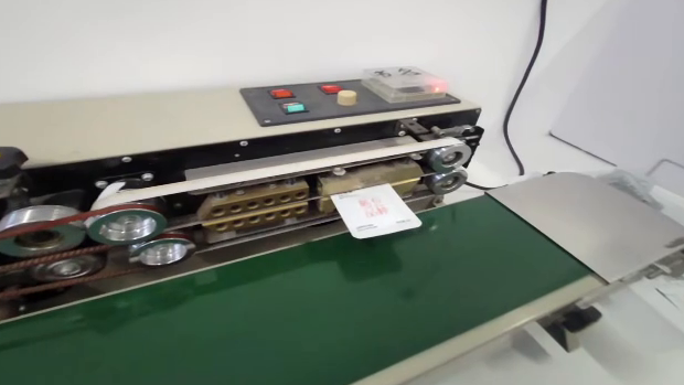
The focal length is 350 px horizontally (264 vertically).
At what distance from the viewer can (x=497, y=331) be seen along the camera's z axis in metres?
0.292

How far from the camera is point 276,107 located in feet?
1.111

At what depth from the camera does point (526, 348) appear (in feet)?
1.416

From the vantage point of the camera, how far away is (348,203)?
33.1 cm

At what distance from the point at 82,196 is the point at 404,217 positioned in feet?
0.847

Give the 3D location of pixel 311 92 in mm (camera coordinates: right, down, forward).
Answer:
(-34, -148, 377)

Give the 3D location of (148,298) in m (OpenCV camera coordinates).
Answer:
(-0.187, 0.131, 0.378)

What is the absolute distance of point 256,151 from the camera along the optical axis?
0.315 meters

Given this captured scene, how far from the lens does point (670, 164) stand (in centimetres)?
64.5

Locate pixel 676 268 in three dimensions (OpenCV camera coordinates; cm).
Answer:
(35.5, 10.3, 39.3)

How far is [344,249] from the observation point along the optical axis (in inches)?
14.98

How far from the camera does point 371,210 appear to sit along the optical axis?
326 millimetres

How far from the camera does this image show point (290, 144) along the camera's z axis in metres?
0.324

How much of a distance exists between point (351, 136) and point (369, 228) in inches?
4.57
